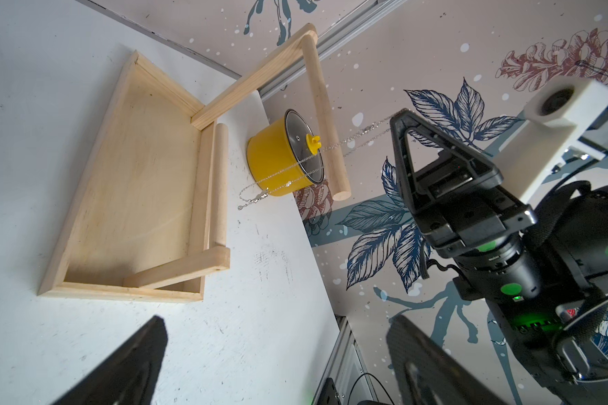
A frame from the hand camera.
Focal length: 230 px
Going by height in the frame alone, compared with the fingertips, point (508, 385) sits lower.
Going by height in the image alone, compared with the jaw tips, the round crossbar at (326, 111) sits higher.
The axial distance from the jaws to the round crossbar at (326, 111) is 19.2 centimetres.
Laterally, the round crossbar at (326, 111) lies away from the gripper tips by 5.3 centimetres right.
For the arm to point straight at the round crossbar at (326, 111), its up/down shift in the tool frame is 5.1 centimetres up.
